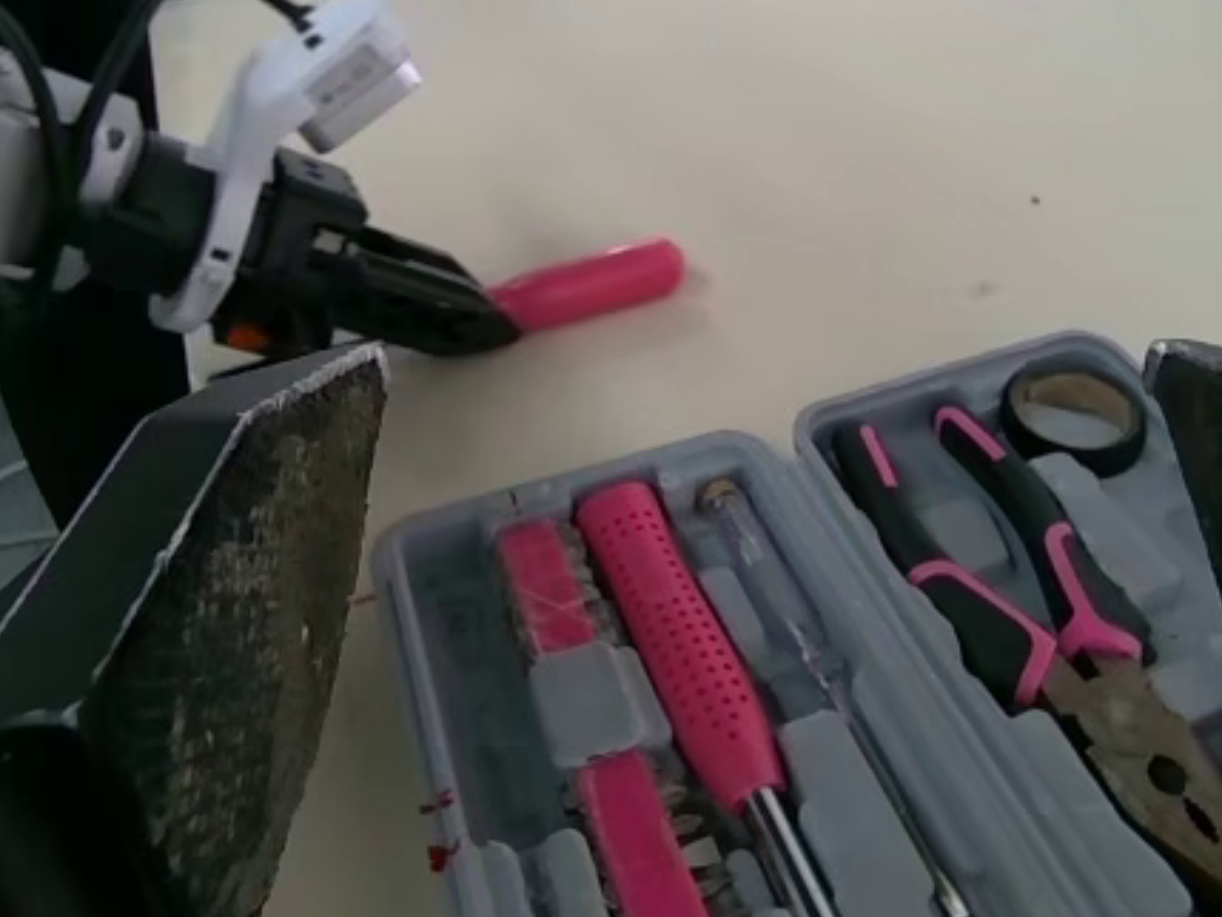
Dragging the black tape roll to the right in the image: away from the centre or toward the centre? away from the centre
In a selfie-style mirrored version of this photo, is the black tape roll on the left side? yes
